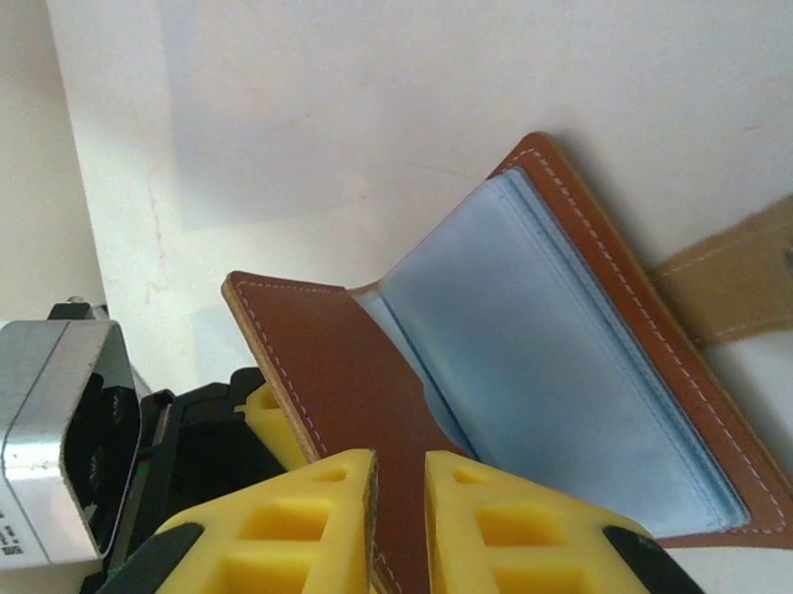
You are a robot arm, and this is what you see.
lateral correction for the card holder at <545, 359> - right by 3.7 cm
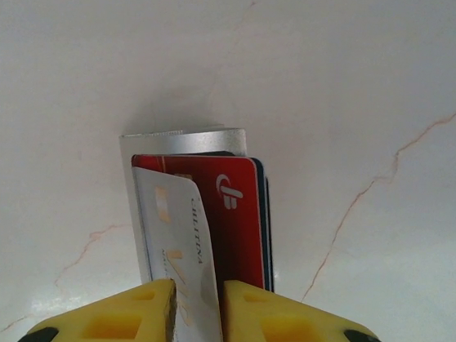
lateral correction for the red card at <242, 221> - right by 1.2 cm
